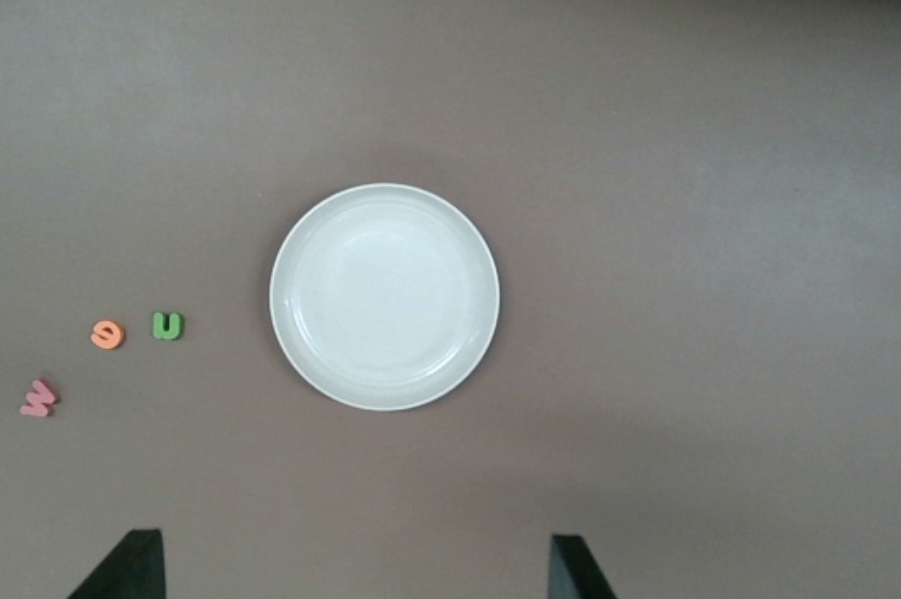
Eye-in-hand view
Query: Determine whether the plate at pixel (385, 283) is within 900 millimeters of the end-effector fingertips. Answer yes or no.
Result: Yes.
